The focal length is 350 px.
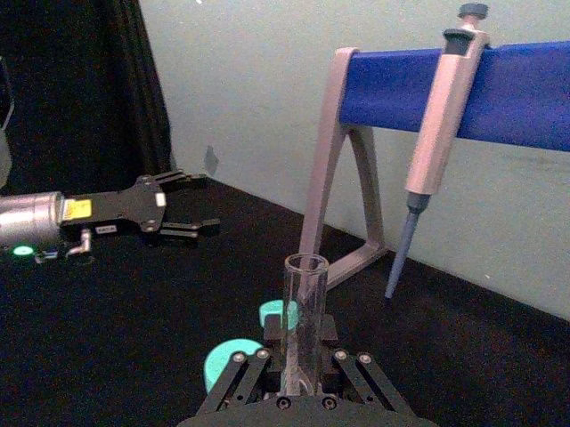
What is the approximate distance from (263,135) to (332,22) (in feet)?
0.824

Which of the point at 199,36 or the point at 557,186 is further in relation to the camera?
the point at 199,36

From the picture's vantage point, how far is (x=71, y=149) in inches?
34.25

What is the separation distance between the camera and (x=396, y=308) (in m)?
0.399

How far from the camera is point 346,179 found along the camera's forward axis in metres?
0.549

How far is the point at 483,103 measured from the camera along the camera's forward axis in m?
0.257

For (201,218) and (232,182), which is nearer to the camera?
(201,218)

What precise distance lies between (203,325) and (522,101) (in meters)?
0.354

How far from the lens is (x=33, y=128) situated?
2.648ft

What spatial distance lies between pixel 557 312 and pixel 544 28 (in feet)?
0.943

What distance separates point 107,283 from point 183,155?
0.551m

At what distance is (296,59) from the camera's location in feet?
1.797

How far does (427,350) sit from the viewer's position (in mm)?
339

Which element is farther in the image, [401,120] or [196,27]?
[196,27]

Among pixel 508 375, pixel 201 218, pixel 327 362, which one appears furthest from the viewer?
pixel 201 218

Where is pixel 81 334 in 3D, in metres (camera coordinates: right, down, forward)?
(-0.220, 0.133, 0.381)

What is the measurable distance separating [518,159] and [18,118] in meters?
0.955

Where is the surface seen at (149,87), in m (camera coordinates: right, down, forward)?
(-0.346, -0.327, 0.903)

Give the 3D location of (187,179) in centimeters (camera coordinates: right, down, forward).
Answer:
(-11.2, -4.1, 41.2)

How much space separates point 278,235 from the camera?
57.9 centimetres

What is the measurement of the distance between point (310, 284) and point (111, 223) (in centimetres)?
28.1

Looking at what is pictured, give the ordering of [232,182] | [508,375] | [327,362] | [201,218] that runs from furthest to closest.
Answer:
[232,182] → [201,218] → [508,375] → [327,362]

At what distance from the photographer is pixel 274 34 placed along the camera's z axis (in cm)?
56.2
